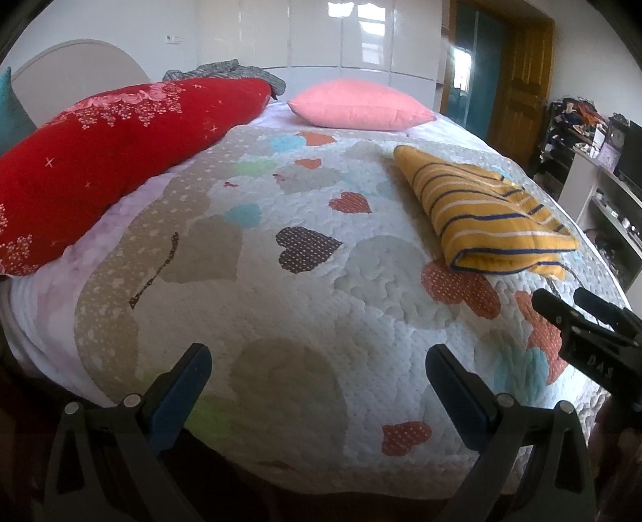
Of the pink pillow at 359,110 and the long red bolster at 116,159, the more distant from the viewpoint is the pink pillow.
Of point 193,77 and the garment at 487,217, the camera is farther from point 193,77.
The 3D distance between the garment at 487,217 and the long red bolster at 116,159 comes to 0.570 m.
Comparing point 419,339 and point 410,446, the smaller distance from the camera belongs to point 410,446.
